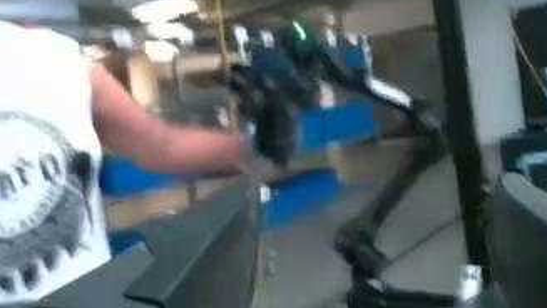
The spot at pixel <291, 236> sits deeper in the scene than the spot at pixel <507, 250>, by 475.9 centimetres.
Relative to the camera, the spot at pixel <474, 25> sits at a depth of 459.2 centimetres.
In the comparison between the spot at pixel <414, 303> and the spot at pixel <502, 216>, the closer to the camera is the spot at pixel <502, 216>.
